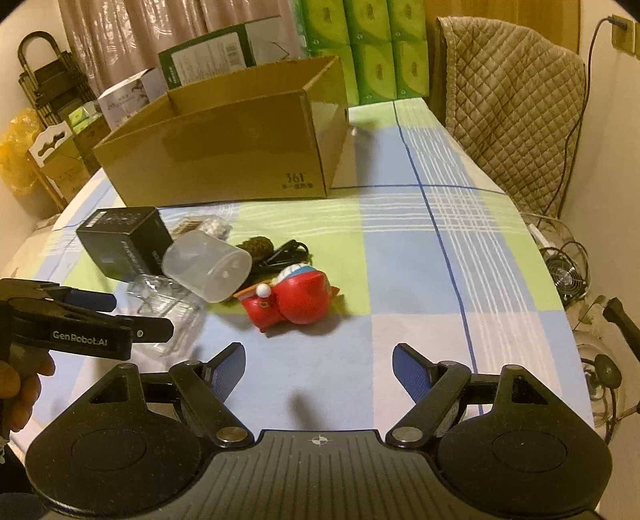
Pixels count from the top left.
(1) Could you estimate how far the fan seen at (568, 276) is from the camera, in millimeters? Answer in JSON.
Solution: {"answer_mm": 510}
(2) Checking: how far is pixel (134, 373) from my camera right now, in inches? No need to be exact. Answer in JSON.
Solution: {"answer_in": 3}
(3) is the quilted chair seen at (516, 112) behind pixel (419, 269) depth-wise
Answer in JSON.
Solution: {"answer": true}
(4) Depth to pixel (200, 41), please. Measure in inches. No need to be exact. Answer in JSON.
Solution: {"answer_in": 16}
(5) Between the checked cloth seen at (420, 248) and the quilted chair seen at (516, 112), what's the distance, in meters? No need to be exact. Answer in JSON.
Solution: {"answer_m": 0.58}
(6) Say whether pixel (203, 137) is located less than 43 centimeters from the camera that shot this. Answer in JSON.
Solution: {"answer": true}
